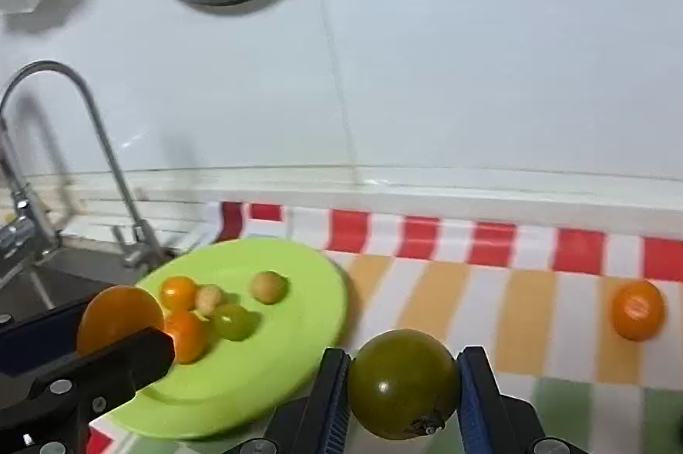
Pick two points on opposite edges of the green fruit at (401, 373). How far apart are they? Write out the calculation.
Real size ≈ 2.6 cm
Edge pixels: (393, 330), (413, 437)
Size in the image = √((413 - 393)² + (437 - 330)²) = 109 px
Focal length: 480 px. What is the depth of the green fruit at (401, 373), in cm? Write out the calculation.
Distance from the camera = focal length × real size / size in the image = 480 × 2.6 / 109 = 11.4 cm
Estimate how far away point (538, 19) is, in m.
0.314
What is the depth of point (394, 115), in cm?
39.6
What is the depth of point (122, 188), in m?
0.420
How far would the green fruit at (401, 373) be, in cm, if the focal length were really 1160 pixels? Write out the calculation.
Distance from the camera = focal length × real size / size in the image = 1160 × 2.6 / 109 = 27.7 cm
